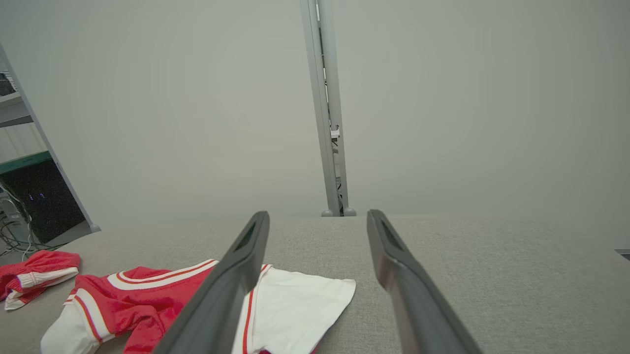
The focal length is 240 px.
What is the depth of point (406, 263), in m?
0.077
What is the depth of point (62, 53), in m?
0.687
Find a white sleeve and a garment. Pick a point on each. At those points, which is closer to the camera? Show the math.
White sleeve: pixel (302, 300), depth: about 25.8 cm
Garment: pixel (51, 266), depth: about 36.6 cm
Compare the depths: 25.8 < 36.6
Closer to the camera: white sleeve
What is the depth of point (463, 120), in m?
0.624
